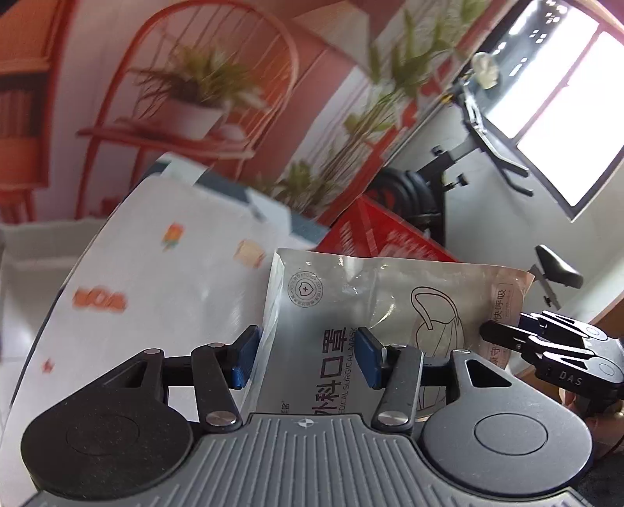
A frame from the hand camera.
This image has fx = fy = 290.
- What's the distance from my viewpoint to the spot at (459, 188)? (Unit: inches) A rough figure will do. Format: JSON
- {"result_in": 52}
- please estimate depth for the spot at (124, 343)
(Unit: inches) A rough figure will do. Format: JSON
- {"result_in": 9}
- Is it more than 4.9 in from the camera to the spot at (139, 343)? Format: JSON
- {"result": true}
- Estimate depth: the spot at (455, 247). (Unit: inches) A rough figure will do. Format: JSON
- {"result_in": 53}
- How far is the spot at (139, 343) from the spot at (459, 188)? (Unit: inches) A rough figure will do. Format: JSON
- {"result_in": 60}
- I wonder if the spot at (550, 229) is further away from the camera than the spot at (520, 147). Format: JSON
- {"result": false}
